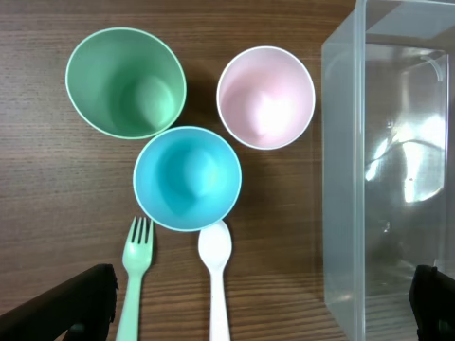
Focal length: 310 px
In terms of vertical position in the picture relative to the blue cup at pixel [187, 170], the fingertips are further down.
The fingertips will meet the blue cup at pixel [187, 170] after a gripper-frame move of 7.5 centimeters left, 5.8 centimeters down and 19.7 centimeters forward.
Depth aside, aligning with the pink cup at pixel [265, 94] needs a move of 0.1 centimeters right and 0.6 centimeters up.
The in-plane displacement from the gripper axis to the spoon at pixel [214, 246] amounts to 5.0 centimeters left and 13.0 centimeters down.
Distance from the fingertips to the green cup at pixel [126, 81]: 24.8 centimeters.
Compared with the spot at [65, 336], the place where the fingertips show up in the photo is higher.
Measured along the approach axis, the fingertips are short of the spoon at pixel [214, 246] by 17.1 centimeters.
